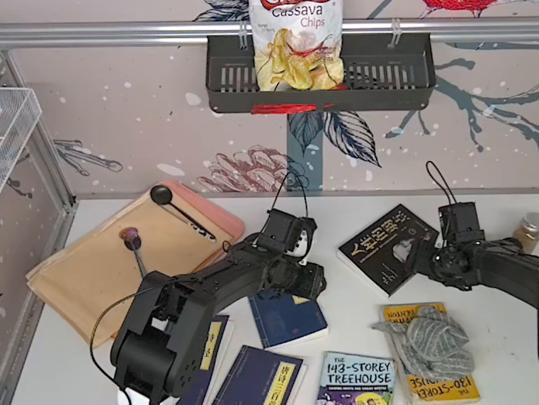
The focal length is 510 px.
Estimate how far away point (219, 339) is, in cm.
94.6
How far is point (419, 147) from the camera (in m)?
1.208
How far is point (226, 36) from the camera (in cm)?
95.8
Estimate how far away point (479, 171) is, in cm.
124.5
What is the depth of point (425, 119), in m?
1.161
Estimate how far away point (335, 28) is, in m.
0.862
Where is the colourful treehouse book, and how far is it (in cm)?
(353, 394), 88.9 cm
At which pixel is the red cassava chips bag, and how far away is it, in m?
(296, 17), 0.833 m
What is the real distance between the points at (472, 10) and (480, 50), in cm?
9.3
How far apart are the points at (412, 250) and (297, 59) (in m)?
0.412
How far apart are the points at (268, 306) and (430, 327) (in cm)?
31.6
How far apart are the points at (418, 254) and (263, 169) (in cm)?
45.3
